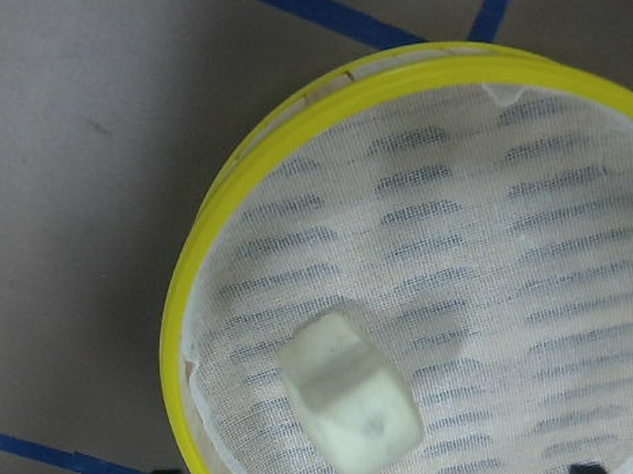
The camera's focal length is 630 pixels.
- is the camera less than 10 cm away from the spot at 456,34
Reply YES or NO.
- NO
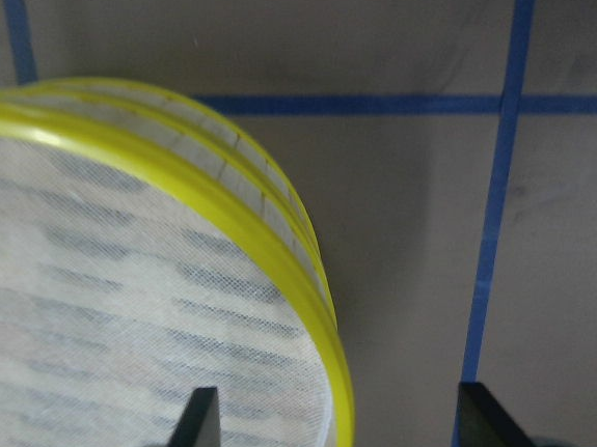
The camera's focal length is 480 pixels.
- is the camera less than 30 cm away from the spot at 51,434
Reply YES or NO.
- YES
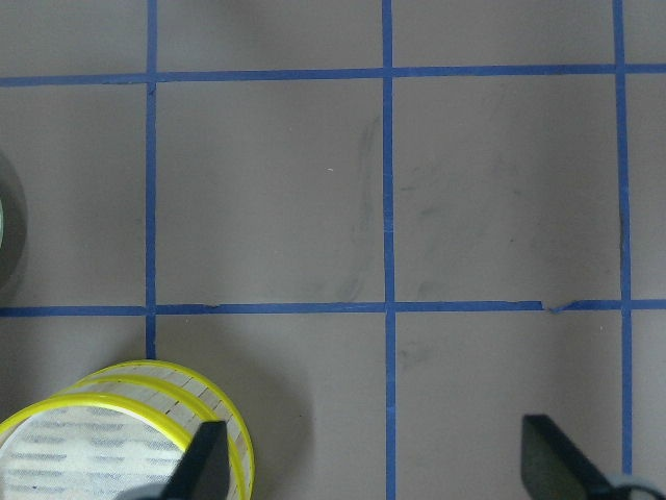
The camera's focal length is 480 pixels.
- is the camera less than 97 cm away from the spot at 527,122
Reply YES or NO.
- YES
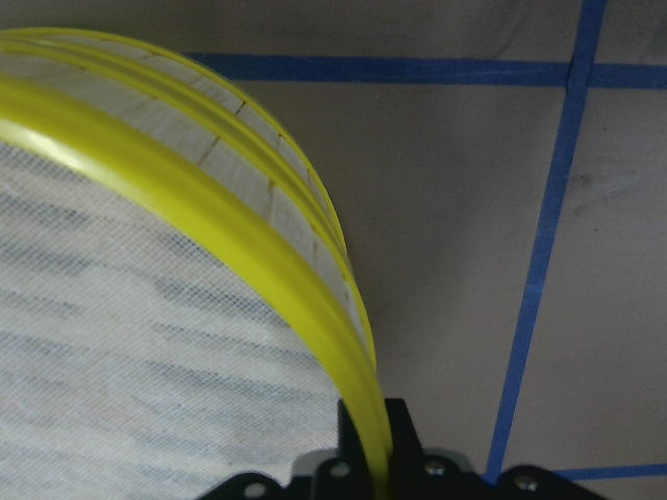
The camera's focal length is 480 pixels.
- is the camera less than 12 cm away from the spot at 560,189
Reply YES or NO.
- NO
